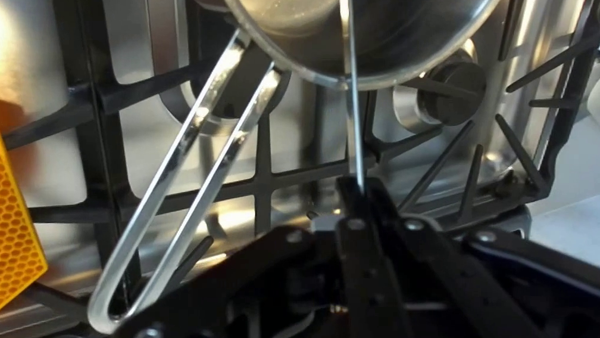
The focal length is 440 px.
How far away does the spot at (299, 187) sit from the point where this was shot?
39.5 cm or so.
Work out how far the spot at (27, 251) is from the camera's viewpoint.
Depth: 26.2 cm.
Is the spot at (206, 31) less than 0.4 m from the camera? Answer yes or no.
Yes
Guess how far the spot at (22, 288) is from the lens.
It's roughly 27.0 cm from the lens.
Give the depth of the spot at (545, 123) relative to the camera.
Roughly 52.4 cm from the viewpoint.
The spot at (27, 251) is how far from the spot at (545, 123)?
Roughly 53.3 cm.
